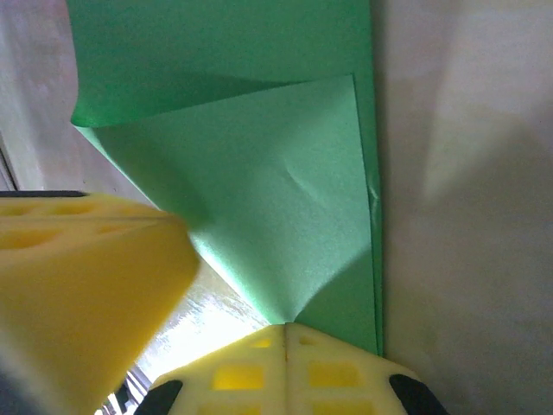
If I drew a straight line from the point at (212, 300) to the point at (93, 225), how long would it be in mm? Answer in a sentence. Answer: distance from the point at (212, 300) to the point at (93, 225) is roughly 63mm
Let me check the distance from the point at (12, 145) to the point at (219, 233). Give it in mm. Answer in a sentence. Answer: From the point at (12, 145) to the point at (219, 233) it is 313mm.
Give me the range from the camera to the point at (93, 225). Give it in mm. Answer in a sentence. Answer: Along the camera's viewing axis, the point at (93, 225) is 69mm out.
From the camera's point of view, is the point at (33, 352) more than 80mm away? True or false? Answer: false
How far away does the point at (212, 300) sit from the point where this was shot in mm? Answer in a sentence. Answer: The estimated depth of the point at (212, 300) from the camera is 122mm.
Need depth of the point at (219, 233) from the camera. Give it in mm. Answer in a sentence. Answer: From where the picture was taken, the point at (219, 233) is about 95mm away.
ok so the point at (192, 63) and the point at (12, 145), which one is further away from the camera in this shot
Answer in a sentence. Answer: Seen from the camera, of the point at (192, 63) and the point at (12, 145) the further one is the point at (12, 145).
